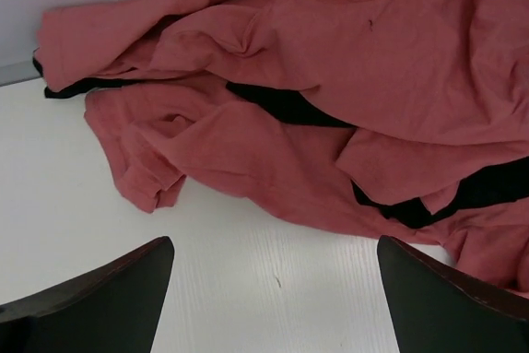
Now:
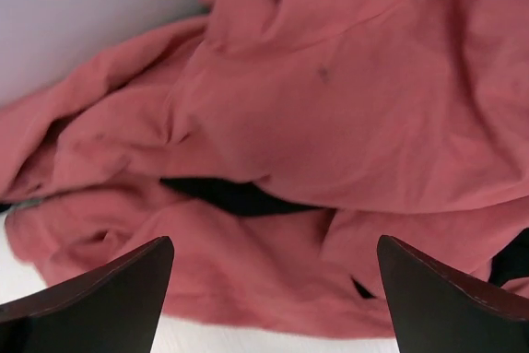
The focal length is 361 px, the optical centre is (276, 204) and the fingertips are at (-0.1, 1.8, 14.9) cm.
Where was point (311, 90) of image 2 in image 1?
[359, 34]
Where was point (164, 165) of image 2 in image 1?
[234, 72]
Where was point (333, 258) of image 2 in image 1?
[344, 167]
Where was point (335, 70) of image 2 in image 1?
[379, 23]
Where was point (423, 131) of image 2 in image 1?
[430, 81]
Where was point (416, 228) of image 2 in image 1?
[410, 151]
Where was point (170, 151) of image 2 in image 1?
[242, 62]
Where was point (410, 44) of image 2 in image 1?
[434, 17]
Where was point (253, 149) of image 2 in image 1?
[308, 70]
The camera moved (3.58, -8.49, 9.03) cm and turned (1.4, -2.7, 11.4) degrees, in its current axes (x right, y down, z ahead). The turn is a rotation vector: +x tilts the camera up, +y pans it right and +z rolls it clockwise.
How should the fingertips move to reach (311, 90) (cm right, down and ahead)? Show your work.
Same point in image 1: (359, 34)
Lens distortion: small
Without the rotation = (359, 34) rotated by (-1.4, 2.7, -11.4) degrees = (341, 28)
Shift in y = 28 - 90 = -62 px
Pixels from centre = 28 - 204 = -176 px
Depth = (focal length * move down - pixels from centre * move ahead) / shift = (361 * (-8.49) - (-176) * 9.03) / (-62) = (-3064.89 - (-1589.28)) / (-62) = -1475.61 / (-62) = 23.8 cm
Right of the camera = (x - centre x) * depth / focal length = (311 - 276) * 23.8 / 361 = 2.3 cm
Down from the camera = (y - centre y) * depth / focal length = (90 - 204) * 23.8 / 361 = -7.5 cm
From the fingertips = (right, down, depth) - fingertips = (2.3, -7.5, 23.8) - (-0.1, 1.8, 14.9) = (2.4, -9.3, 8.9) cm
Would closing now pinch that exact spot? no
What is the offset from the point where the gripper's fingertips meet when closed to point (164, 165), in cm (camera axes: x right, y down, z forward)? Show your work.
Same point in image 1: (234, 72)
Lens distortion: small
Without the rotation = (234, 72) rotated by (-1.4, 2.7, -11.4) degrees = (227, 92)
Shift in y = 92 - 165 = -73 px
Pixels from centre = 92 - 204 = -112 px
Depth = (focal length * move down - pixels from centre * move ahead) / shift = (361 * (-8.49) - (-112) * 9.03) / (-73) = (-3064.89 - (-1011.36)) / (-73) = -2053.53 / (-73) = 28.1 cm
Right of the camera = (x - centre x) * depth / focal length = (164 - 276) * 28.1 / 361 = -8.7 cm
Down from the camera = (y - centre y) * depth / focal length = (165 - 204) * 28.1 / 361 = -3.0 cm
From the fingertips = (right, down, depth) - fingertips = (-8.7, -3.0, 28.1) - (-0.1, 1.8, 14.9) = (-8.6, -4.8, 13.2) cm
Would closing now pinch that exact spot? no
